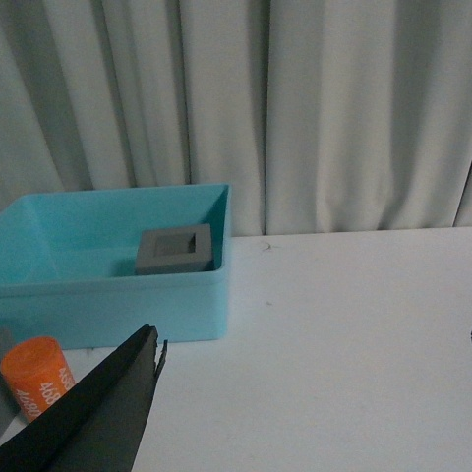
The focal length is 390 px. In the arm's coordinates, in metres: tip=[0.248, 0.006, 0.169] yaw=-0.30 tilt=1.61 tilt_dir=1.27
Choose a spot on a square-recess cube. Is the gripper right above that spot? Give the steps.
Square-recess cube: at (176, 249)
Where the gripper would land: below the picture
Offset right in the picture ≈ -0.130 m
Offset up in the picture ≈ 0.351 m
Picture right, in the arm's axes = (cos(yaw), sin(yaw)) = (cos(-0.30), sin(-0.30)) = (0.955, -0.296)
Picture up, in the arm's axes = (-sin(yaw), cos(yaw)) = (0.296, 0.955)
Move = offset right · picture right + offset up · picture up = -0.130 · (0.955, -0.296) + 0.351 · (0.296, 0.955) = (-0.020, 0.374) m
Target = tip + move = (0.248, 0.006) + (-0.020, 0.374) = (0.228, 0.380) m
Distance to move = √((-0.020)² + 0.374²) = 0.375 m
Lined up (within 0.02 m)? 0.375 ≥ 0.02, so no
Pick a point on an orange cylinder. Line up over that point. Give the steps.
Orange cylinder: at (36, 386)
Where the gripper would land: below the picture
Offset right in the picture ≈ -0.211 m
Offset up in the picture ≈ 0.154 m
Picture right, in the arm's axes = (cos(yaw), sin(yaw)) = (cos(-0.30), sin(-0.30)) = (0.955, -0.296)
Picture up, in the arm's axes = (-sin(yaw), cos(yaw)) = (0.296, 0.955)
Move = offset right · picture right + offset up · picture up = -0.211 · (0.955, -0.296) + 0.154 · (0.296, 0.955) = (-0.156, 0.210) m
Target = tip + move = (0.248, 0.006) + (-0.156, 0.210) = (0.092, 0.216) m
Distance to move = √((-0.156)² + 0.210²) = 0.262 m
Already lined up (within 0.02 m)? 0.262 ≥ 0.02, so no
